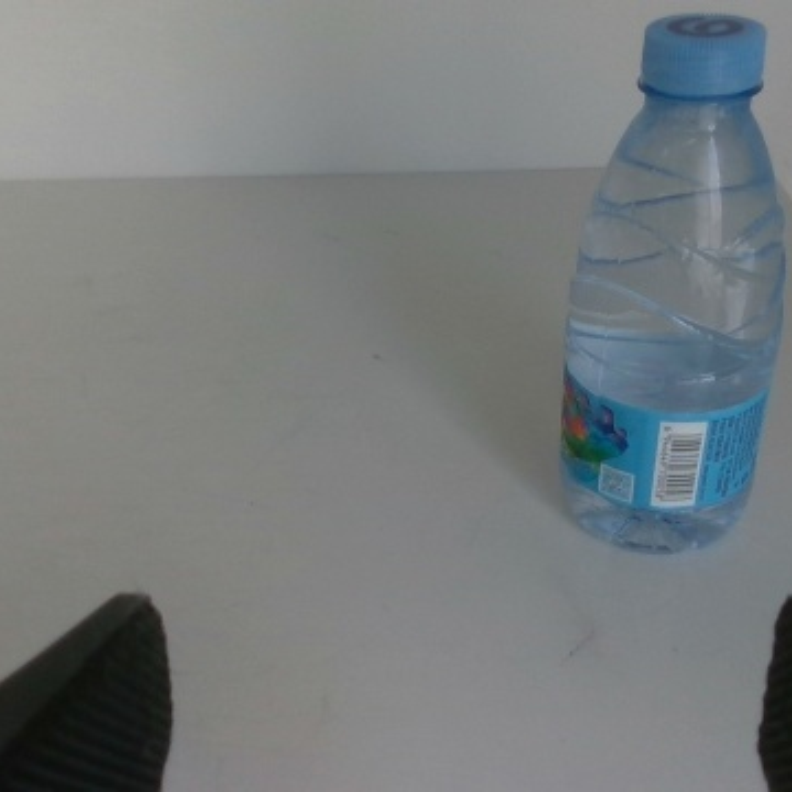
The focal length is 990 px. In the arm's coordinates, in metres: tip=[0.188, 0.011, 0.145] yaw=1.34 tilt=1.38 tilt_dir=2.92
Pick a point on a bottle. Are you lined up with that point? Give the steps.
Bottle: at (678, 276)
Where the gripper would land, going straight down: below the image
Gap right in the image ≈ 0.067 m
Gap up in the image ≈ 0.180 m
Image right, in the arm's axes = (cos(yaw), sin(yaw)) = (cos(1.34), sin(1.34)) = (0.229, 0.973)
Image up, in the arm's axes = (-sin(yaw), cos(yaw)) = (-0.973, 0.229)
Move = gap right × image right + gap up × image up = 0.067 × (0.229, 0.973) + 0.180 × (-0.973, 0.229) = (-0.160, 0.106) m
New position = tip + move = (0.188, 0.011) + (-0.160, 0.106) = (0.028, 0.117) m
Length of the move = √((-0.160)² + 0.106²) = 0.192 m
Lined up (within 0.02 m)? 0.192 ≥ 0.02, so no
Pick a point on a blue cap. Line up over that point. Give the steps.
Blue cap: at (705, 47)
Where the gripper would land, going straight down: below the image
Gap right in the image ≈ 0.066 m
Gap up in the image ≈ 0.180 m
Image right, in the arm's axes = (cos(yaw), sin(yaw)) = (cos(1.34), sin(1.34)) = (0.229, 0.973)
Image up, in the arm's axes = (-sin(yaw), cos(yaw)) = (-0.973, 0.229)
Move = gap right × image right + gap up × image up = 0.066 × (0.229, 0.973) + 0.180 × (-0.973, 0.229) = (-0.160, 0.105) m
New position = tip + move = (0.188, 0.011) + (-0.160, 0.105) = (0.028, 0.116) m
Length of the move = √((-0.160)² + 0.105²) = 0.191 m
Lined up to begin with (within 0.02 m)? 0.191 ≥ 0.02, so no
